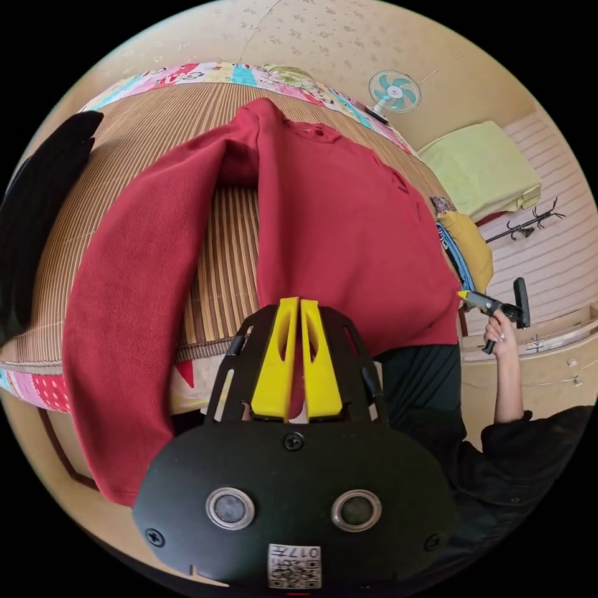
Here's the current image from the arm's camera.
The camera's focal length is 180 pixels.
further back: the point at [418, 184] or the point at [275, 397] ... The point at [418, 184]
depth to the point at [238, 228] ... 173 mm
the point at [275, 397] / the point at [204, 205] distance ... 164 mm
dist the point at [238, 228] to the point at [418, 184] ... 790 mm
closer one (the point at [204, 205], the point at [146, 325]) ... The point at [146, 325]
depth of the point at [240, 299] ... 157 mm
